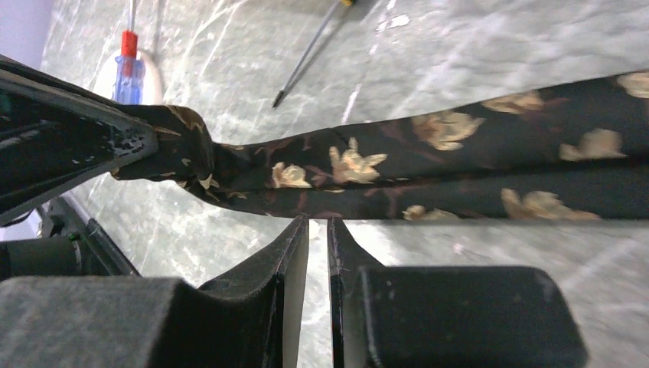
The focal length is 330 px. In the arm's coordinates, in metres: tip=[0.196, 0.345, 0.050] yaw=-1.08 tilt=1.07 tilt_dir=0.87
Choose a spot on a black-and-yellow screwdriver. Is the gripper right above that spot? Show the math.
Black-and-yellow screwdriver: pixel (314, 40)
Spot straight below the gripper: (354, 222)
Offset right in the image: about -0.029 m
Offset up in the image: about 0.109 m
Image right, in the arm's axes = (cos(yaw), sin(yaw)) = (cos(-1.08), sin(-1.08)) = (0.471, -0.882)
Image up, in the arm's axes = (-sin(yaw), cos(yaw)) = (0.882, 0.471)
Move = offset right * image right + offset up * image up = -0.029 * (0.471, -0.882) + 0.109 * (0.882, 0.471) = (0.082, 0.077) m
Goal = tip + move = (0.196, 0.345) + (0.082, 0.077) = (0.278, 0.422) m
Length of the move = sqrt(0.082^2 + 0.077^2) = 0.112 m
Lined up (within 0.02 m)? 0.112 >= 0.02, so no
